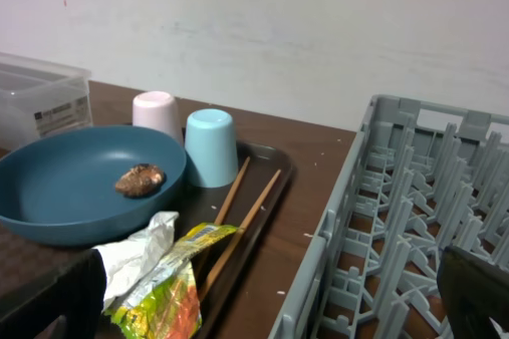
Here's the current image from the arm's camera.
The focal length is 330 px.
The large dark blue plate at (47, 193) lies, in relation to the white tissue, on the left side of it in the image.
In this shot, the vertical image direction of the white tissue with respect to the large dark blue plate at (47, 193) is down.
